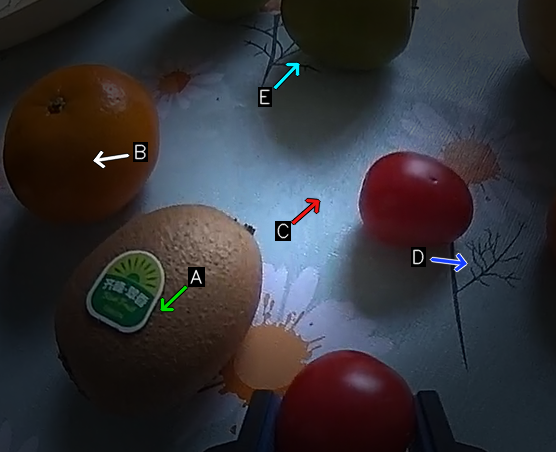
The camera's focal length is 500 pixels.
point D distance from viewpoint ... 0.150 m
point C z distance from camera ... 0.169 m
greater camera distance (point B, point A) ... point B
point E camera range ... 0.209 m
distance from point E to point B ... 0.101 m
